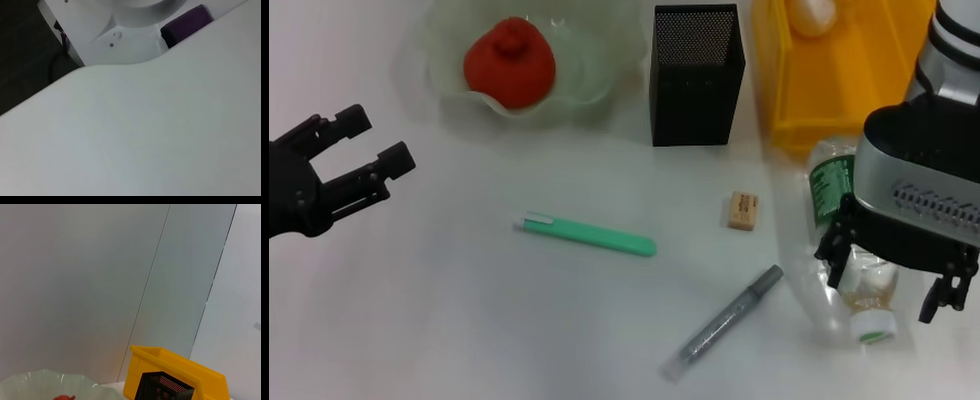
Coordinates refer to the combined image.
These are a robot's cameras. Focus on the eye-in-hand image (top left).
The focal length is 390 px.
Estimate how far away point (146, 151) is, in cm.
26.3
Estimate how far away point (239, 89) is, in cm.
26.3
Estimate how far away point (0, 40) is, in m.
1.11
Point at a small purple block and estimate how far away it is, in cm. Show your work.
Position in the image: (187, 22)
Endpoints: (164, 38), (208, 11)
Span in the image = sqrt((208 - 164)^2 + (38 - 11)^2) = 52 px
Actual span ≈ 10.1 cm
Distance = focal length * actual span / span in the image = 390 * 10.1 / 52 = 75.8 cm
